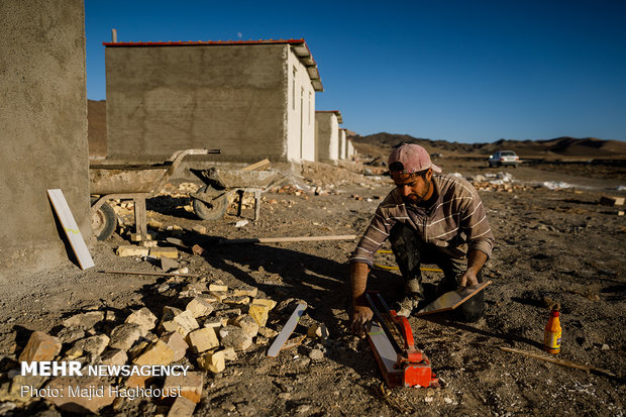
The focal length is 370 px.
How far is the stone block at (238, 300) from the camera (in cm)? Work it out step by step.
Edges: (222, 300), (250, 300)
Real size: about 22.3 cm
Apparent size = 250 - 222 = 28 px
Distance = focal length * real size / apparent size = 370 * 22.3 / 28 = 294.7 cm
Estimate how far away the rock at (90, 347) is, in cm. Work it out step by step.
Edges: (66, 353), (109, 341)
Real size: about 25.1 cm
Apparent size = sqrt((109 - 66)^2 + (353 - 341)^2) = 45 px
Distance = focal length * real size / apparent size = 370 * 25.1 / 45 = 206.4 cm
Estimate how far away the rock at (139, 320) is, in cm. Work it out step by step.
Edges: (131, 310), (154, 328)
Real size: about 18.5 cm
Apparent size = sqrt((154 - 131)^2 + (328 - 310)^2) = 29 px
Distance = focal length * real size / apparent size = 370 * 18.5 / 29 = 236.0 cm
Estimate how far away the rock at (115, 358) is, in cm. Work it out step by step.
Edges: (101, 357), (128, 357)
Real size: about 14.7 cm
Apparent size = 128 - 101 = 27 px
Distance = focal length * real size / apparent size = 370 * 14.7 / 27 = 201.4 cm
